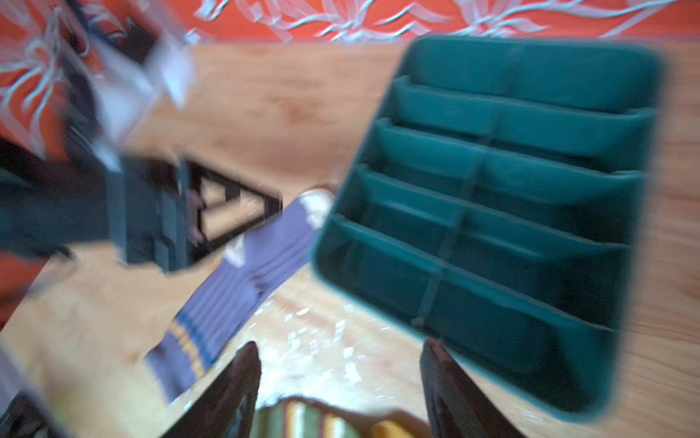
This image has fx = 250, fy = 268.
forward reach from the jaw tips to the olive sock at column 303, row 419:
8.3cm
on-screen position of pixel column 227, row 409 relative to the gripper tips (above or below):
below
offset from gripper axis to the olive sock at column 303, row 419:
4.0cm left and 22.2cm down
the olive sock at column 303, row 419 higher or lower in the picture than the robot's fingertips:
lower
